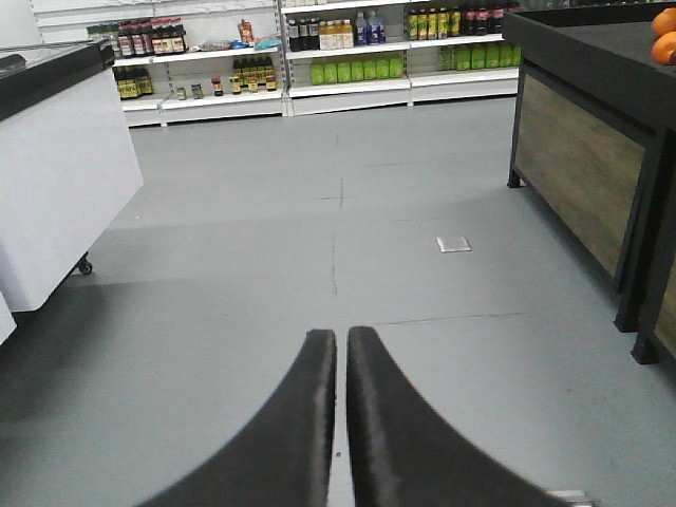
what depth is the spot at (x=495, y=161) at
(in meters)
2.8 m
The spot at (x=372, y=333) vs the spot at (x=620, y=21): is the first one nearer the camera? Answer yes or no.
yes
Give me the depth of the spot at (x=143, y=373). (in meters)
1.5 m
